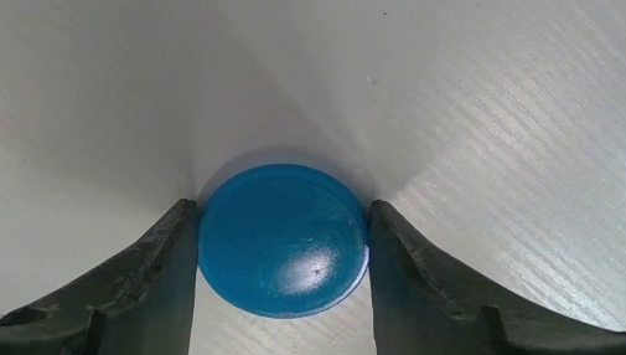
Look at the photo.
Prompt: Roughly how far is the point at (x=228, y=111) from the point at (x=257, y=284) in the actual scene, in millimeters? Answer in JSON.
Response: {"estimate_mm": 51}

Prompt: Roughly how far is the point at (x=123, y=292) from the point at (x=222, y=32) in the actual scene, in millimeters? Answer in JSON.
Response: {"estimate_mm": 70}

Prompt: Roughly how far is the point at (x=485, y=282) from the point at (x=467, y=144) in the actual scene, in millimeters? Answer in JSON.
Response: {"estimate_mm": 60}

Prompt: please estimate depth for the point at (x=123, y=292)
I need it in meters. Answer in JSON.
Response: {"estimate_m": 0.08}

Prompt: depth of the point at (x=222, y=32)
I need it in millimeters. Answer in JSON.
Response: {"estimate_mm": 129}

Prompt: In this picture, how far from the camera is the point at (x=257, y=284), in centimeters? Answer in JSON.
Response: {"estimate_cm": 15}

